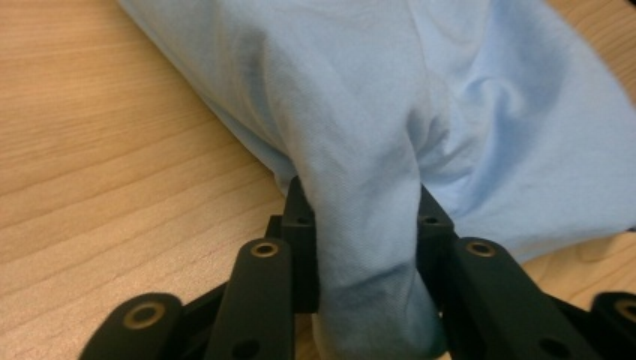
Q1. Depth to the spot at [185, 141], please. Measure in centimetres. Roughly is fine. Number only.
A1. 12

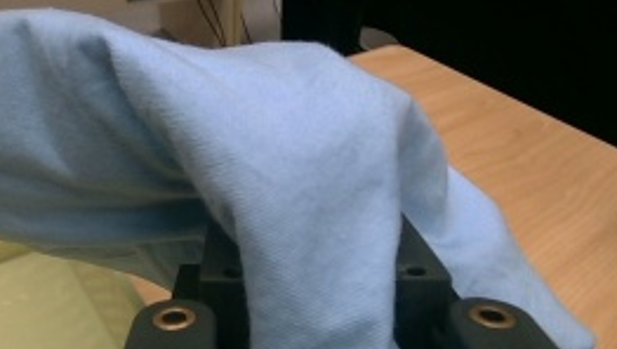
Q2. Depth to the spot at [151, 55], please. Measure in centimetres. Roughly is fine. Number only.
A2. 9

